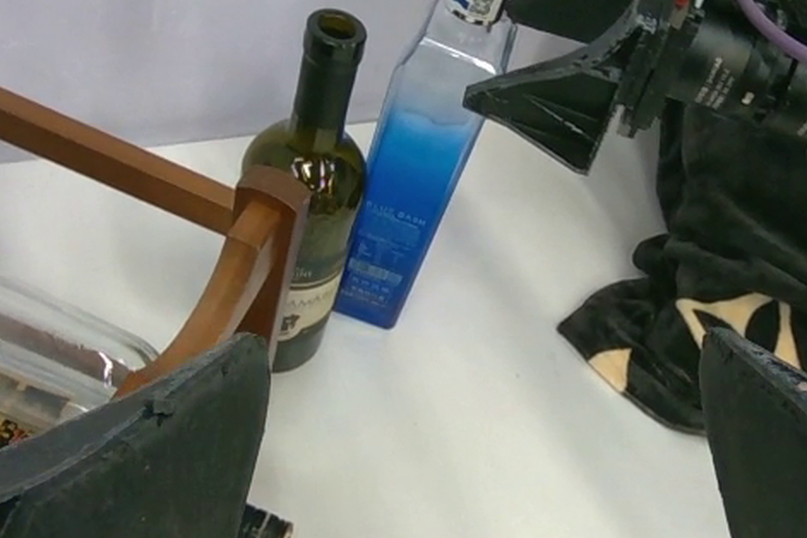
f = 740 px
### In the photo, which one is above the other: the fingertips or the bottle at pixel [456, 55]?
the bottle at pixel [456, 55]

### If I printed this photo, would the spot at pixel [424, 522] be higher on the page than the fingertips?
no

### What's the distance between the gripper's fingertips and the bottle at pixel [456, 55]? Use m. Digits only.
0.292

